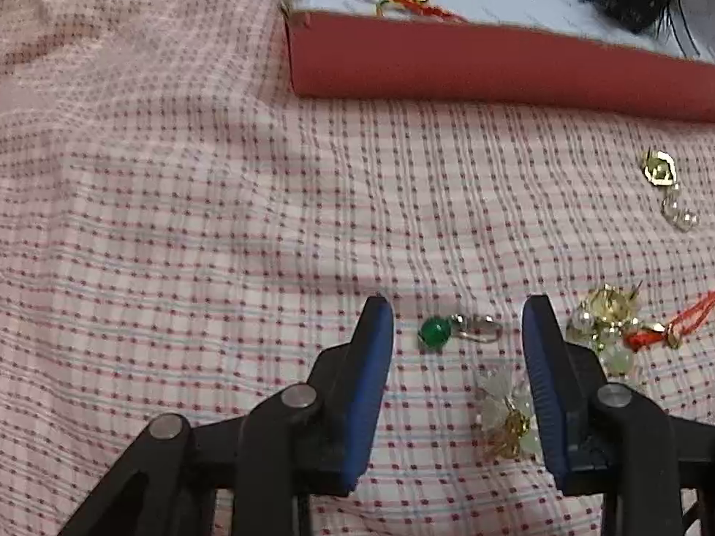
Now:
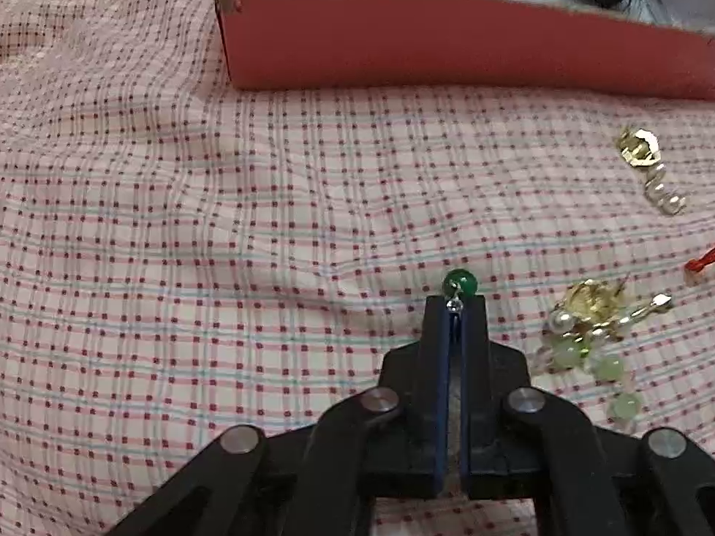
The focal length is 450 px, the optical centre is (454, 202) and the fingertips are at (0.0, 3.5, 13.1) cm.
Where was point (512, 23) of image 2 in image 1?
[551, 53]
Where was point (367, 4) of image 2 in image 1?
[425, 31]
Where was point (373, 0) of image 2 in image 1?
[431, 28]
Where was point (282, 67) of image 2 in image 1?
[344, 80]
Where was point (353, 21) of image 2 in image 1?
[411, 45]
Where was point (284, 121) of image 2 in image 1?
[343, 128]
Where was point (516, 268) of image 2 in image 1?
[545, 272]
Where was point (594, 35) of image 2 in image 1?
[624, 66]
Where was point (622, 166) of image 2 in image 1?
[642, 185]
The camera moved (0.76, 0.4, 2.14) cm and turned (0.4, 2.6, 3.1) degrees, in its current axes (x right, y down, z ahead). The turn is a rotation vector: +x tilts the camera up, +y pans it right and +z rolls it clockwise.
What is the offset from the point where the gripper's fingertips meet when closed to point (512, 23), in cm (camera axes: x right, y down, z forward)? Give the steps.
In image 1: (551, 53)
Lens distortion: too large to triangulate
Depth by eye: about 15.7 cm
Right of the camera: about 2.2 cm
Down from the camera: about -6.7 cm
Offset = (right, down, depth) - fingertips = (2.2, -6.7, 15.7) - (0.0, 3.5, 13.1) = (2.2, -10.2, 2.6) cm
Between the fingers? no
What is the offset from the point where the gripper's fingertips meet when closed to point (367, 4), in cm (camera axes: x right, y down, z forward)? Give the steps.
In image 1: (425, 31)
Lens distortion: too large to triangulate
Depth by eye: about 14.1 cm
Right of the camera: about -3.0 cm
Down from the camera: about -6.8 cm
Offset = (right, down, depth) - fingertips = (-3.0, -6.8, 14.1) - (0.0, 3.5, 13.1) = (-3.0, -10.3, 1.0) cm
Between the fingers? no
